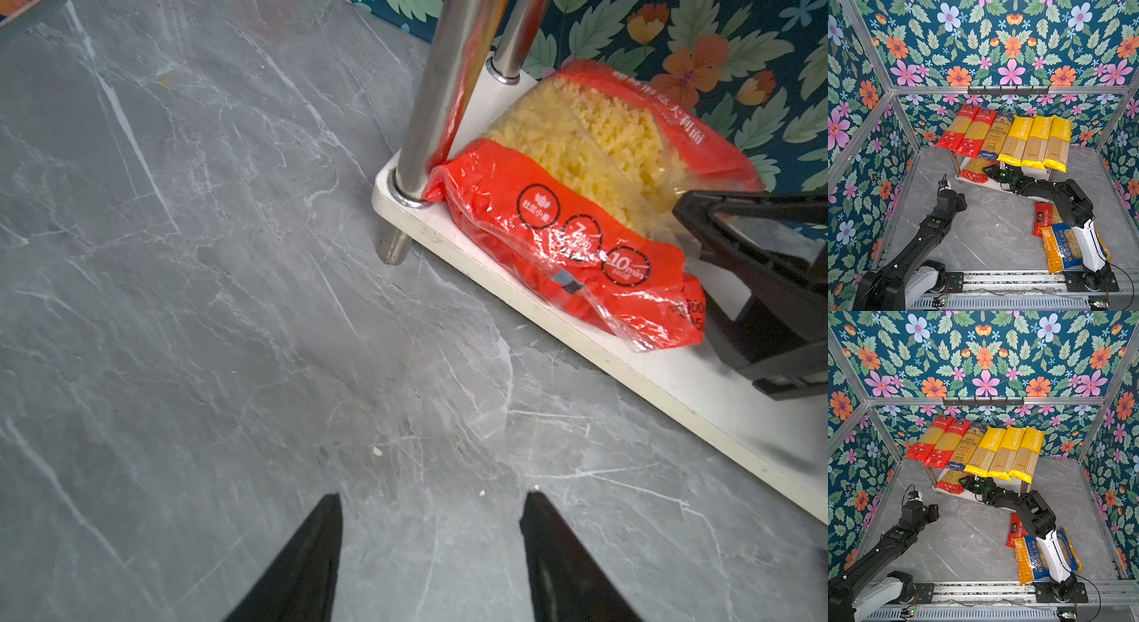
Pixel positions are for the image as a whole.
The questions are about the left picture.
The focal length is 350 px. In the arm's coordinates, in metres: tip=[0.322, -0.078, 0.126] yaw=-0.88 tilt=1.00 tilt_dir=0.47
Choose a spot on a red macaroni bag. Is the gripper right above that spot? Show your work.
Red macaroni bag: at (567, 225)
Where the gripper would land: (364, 517)
Offset right in the image ≈ 0.073 m
Offset up in the image ≈ 0.120 m
Image right, in the arm's axes = (cos(yaw), sin(yaw)) = (cos(-0.88), sin(-0.88)) = (0.637, -0.771)
Image up, in the arm's axes = (-sin(yaw), cos(yaw)) = (0.771, 0.637)
Move = offset right × image right + offset up × image up = 0.073 × (0.637, -0.771) + 0.120 × (0.771, 0.637) = (0.139, 0.020) m
New position = tip + move = (0.322, -0.078) + (0.139, 0.020) = (0.461, -0.058) m
Length of the move = √(0.139² + 0.020²) = 0.140 m
Lined up (within 0.02 m)? 0.140 ≥ 0.02, so no
